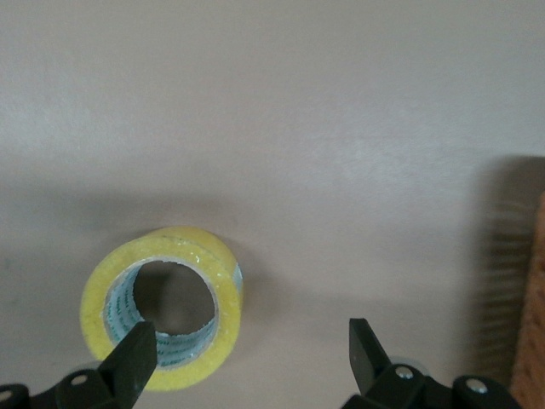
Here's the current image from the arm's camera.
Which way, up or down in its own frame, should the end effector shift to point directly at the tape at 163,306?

down

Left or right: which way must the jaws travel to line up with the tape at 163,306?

left

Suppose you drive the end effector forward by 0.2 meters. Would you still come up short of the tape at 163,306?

no

